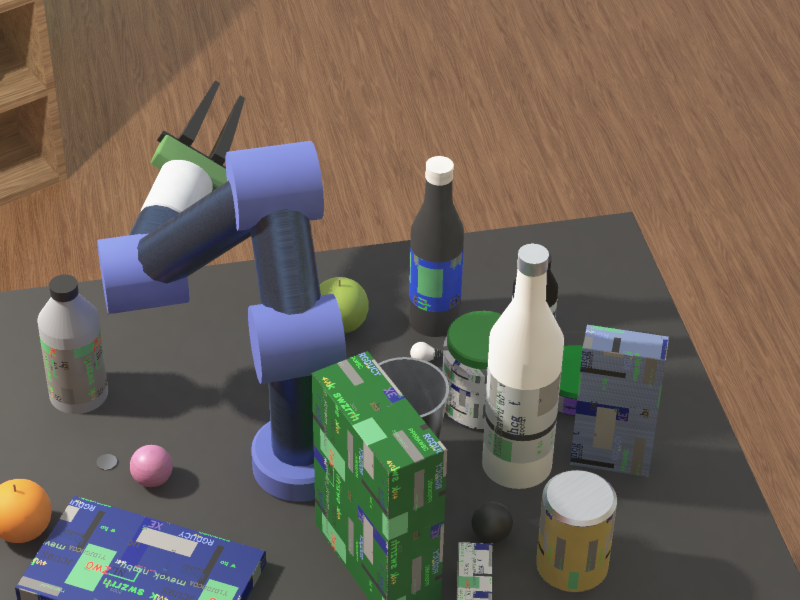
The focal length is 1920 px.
Q: how far away is the box at (378, 482) from the camera in this shot
Give it in feet.
A: 6 ft
Q: Quick one: depth of the bottle at (72, 349) in feet?
A: 7 ft
Q: I'm checking: the can at (576, 531) further than 10 ft from the camera?
A: no
Q: Based on this photo, what's the distance between the bottle at (72, 349) and the can at (576, 531) in feet?
A: 2 ft
Q: From this vantage point, how far off is the bulb at (425, 352) in feet?
A: 7 ft
Q: Can you measure the spot at (44, 281) to the bulb at (425, 352) in feet?
A: 4 ft
